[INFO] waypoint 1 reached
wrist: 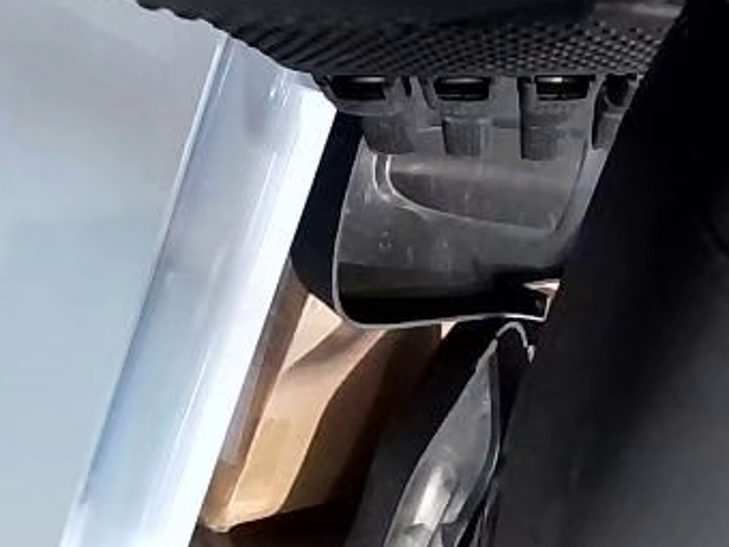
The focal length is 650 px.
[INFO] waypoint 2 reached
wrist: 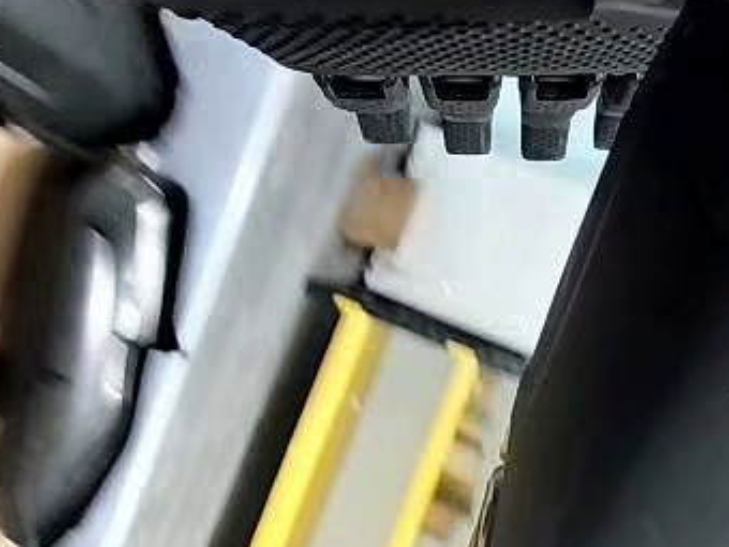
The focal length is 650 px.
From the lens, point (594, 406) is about 0.065 meters away.
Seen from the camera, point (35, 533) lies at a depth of 0.569 meters.
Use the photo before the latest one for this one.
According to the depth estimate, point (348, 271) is 0.315 meters from the camera.
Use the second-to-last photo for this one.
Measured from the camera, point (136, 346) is 0.226 meters away.
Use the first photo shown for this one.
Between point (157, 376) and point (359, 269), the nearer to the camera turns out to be point (157, 376).
